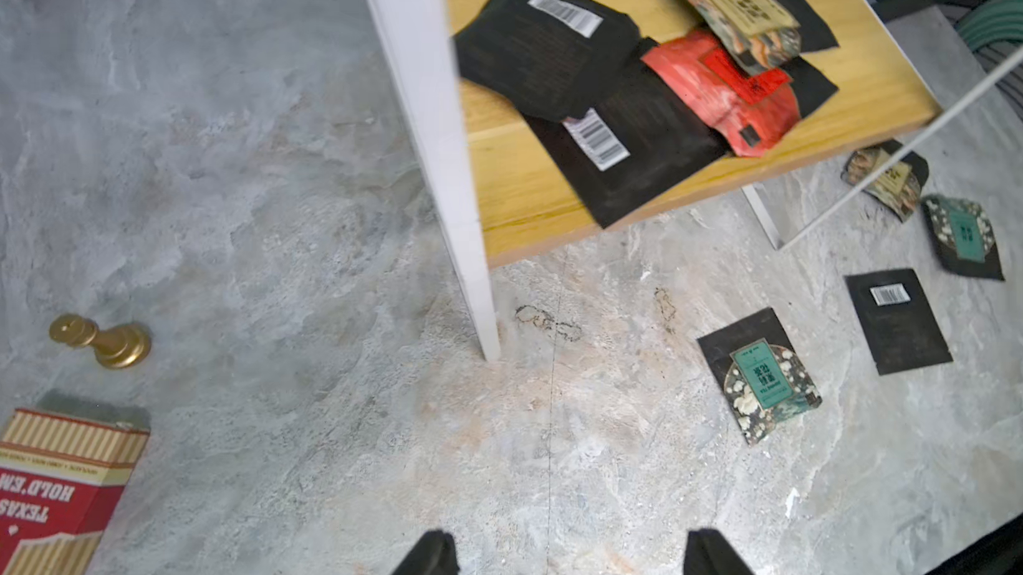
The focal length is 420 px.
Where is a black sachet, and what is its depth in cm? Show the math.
Location: (633, 151)
Endpoints: (606, 98), (663, 193)
Size in the image = √((663 − 606)² + (193 − 98)²) = 111 px
Physical size ≈ 5.4 cm
Depth = focal length × physical size ÷ size in the image = 420 × 5.4 ÷ 111 = 20.4 cm
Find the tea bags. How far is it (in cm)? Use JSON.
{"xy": [704, 61], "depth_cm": 21.5}
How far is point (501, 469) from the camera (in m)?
0.30
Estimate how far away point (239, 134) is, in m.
0.35
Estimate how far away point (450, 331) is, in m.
0.33
